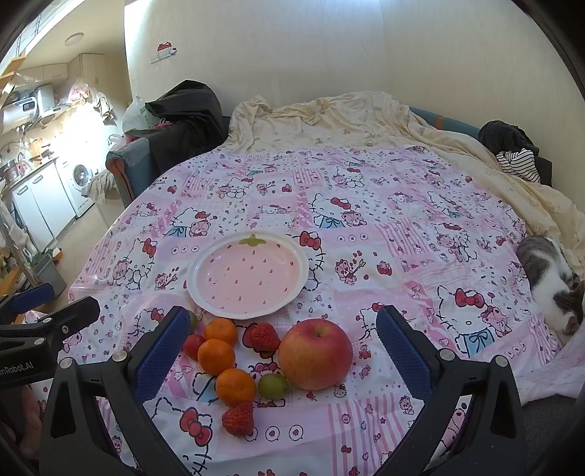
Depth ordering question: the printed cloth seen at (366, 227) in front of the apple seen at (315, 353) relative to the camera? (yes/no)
No.
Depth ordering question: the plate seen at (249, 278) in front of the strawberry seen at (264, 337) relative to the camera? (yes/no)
No.
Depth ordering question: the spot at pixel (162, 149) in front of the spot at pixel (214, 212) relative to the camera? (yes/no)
No.
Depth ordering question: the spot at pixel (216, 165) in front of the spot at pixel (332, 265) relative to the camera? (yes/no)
No.
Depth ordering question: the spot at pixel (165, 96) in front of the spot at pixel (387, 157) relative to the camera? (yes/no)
No.
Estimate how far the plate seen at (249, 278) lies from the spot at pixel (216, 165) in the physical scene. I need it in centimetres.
Around 55 cm.
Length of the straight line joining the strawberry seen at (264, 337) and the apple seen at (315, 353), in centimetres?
Around 8 cm.
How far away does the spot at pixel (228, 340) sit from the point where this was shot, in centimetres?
Around 26 cm.
